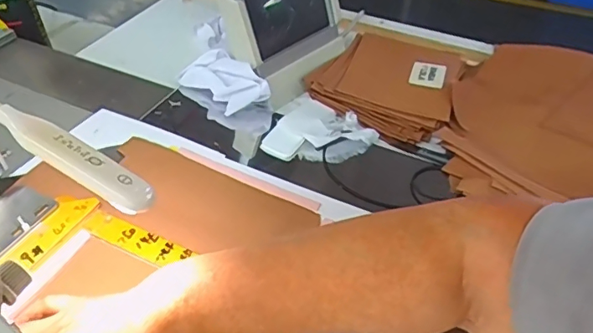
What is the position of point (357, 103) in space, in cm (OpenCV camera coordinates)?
(7.2, -7.5, 57.1)

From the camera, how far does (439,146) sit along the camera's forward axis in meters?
0.534

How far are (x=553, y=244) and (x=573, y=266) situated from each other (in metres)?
0.016

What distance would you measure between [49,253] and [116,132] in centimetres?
17.0

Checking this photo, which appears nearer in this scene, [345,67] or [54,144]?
[54,144]

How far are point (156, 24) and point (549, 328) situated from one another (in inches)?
30.49

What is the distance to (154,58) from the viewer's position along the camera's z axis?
2.832 ft

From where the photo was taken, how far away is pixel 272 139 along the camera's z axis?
536 millimetres

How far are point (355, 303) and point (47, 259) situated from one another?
269 millimetres

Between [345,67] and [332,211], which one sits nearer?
[332,211]

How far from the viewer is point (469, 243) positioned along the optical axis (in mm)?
301

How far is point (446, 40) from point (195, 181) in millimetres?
435

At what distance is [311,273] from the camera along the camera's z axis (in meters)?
0.315

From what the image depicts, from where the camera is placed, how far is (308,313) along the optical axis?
318mm

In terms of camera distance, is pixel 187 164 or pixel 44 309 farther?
pixel 187 164

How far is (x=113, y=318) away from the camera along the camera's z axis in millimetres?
325

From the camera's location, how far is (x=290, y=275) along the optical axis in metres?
0.317

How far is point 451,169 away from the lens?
0.502 meters

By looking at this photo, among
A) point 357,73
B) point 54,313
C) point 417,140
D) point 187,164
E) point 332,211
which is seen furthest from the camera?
point 357,73

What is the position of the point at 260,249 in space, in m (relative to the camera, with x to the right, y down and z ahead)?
(-0.025, 0.057, 0.333)

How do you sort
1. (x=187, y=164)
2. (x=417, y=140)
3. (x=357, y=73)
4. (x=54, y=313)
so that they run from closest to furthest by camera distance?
(x=54, y=313)
(x=187, y=164)
(x=417, y=140)
(x=357, y=73)

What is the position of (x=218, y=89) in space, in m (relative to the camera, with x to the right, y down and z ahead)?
(-0.093, -0.091, 0.573)

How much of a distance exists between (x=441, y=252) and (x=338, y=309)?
2.99 inches
